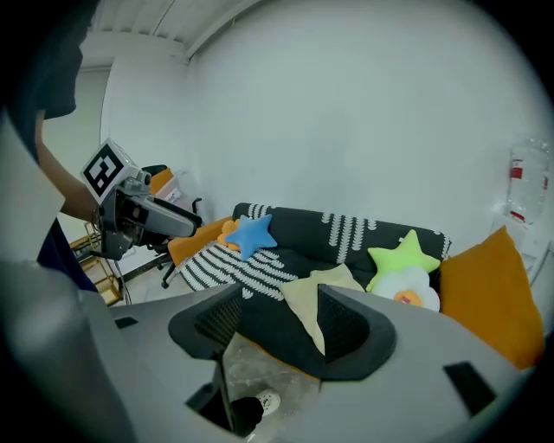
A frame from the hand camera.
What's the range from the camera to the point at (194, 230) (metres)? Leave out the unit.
0.162
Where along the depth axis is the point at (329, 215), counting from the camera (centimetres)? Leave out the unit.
74.8
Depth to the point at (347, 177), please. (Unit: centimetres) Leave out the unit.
65.7
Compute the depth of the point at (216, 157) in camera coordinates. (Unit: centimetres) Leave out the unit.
114.2
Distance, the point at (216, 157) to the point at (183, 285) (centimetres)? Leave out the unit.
126.9
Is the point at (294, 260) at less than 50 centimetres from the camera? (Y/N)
N
